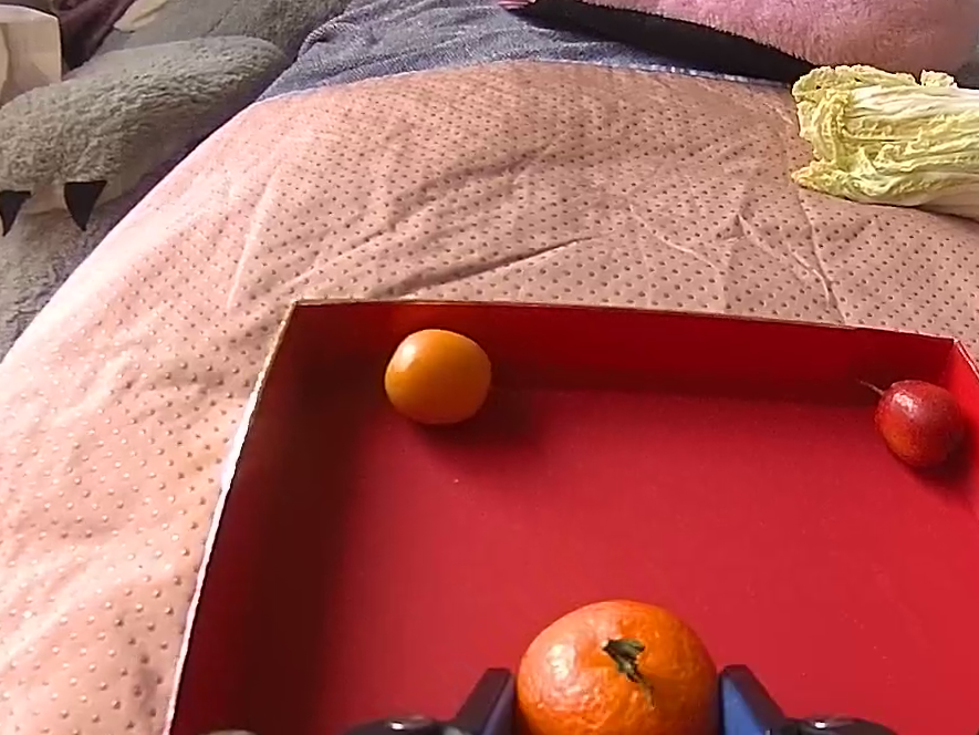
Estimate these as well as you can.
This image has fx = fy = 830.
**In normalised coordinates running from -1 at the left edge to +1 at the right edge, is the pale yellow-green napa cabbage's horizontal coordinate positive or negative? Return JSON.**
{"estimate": "positive"}

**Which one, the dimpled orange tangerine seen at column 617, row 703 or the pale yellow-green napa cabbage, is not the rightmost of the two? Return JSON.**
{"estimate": "the dimpled orange tangerine"}

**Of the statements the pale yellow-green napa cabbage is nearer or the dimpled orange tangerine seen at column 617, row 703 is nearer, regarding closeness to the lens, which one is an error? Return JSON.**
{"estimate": "the pale yellow-green napa cabbage is nearer"}

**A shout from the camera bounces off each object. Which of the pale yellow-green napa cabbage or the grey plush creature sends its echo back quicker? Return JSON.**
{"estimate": "the pale yellow-green napa cabbage"}

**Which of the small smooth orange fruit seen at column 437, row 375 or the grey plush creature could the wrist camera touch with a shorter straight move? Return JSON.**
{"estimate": "the small smooth orange fruit"}

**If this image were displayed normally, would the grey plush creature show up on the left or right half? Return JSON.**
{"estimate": "left"}

